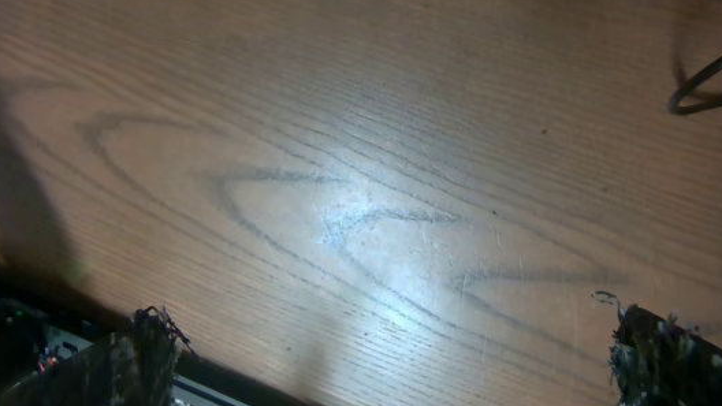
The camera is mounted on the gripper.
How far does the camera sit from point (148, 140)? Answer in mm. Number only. 339
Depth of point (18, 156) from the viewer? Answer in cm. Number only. 37.7
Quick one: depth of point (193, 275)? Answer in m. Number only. 0.367
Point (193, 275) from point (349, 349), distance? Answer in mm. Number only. 139
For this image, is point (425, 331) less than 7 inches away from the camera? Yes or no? No.
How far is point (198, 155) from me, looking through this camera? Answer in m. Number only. 0.331
